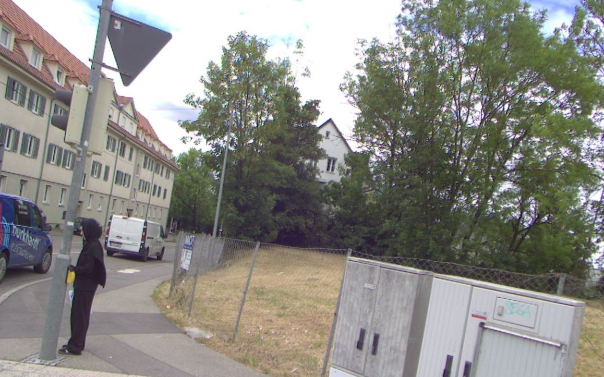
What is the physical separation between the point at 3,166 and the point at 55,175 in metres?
7.62

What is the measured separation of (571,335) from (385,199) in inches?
1126

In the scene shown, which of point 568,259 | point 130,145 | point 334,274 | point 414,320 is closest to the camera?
point 414,320

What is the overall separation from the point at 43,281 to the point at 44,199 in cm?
3093

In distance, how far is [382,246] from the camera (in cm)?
3353

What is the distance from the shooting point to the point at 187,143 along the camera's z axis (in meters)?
28.0

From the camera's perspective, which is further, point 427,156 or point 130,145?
point 130,145

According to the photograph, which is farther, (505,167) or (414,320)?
(505,167)

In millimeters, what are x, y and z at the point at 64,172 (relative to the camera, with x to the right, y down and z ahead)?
(-19202, -1227, 41303)

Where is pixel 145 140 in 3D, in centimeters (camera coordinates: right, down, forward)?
(-2028, -590, 6688)

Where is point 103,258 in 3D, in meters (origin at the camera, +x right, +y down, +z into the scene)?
(-2.32, 0.79, 5.88)

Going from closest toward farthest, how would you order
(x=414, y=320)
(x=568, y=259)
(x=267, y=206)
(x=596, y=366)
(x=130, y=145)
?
(x=414, y=320), (x=596, y=366), (x=267, y=206), (x=568, y=259), (x=130, y=145)

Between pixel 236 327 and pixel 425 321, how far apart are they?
4366mm

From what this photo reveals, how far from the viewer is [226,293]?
12410mm

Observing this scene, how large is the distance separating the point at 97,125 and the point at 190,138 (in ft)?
73.1

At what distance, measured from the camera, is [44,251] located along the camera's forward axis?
13.3 meters

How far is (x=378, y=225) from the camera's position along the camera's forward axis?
31225 millimetres

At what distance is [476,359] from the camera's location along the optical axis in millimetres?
4047

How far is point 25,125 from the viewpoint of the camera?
34.3 meters

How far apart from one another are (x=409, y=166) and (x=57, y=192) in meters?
28.1

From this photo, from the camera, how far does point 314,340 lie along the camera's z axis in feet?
25.4

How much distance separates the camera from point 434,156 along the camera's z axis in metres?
27.0

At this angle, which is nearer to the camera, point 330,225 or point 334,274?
point 334,274
